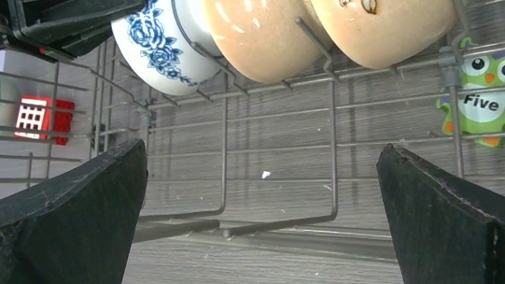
Does the hand's line of travel pass the blue-and-white bowl at (157, 32) at a distance of 50 millimeters or less?
Options: Yes | No

No

How far does the arm still need to advance before the fingertips are even with the blue-and-white bowl at (157, 32)?
Options: 62 millimeters | 94 millimeters | 142 millimeters

142 millimeters

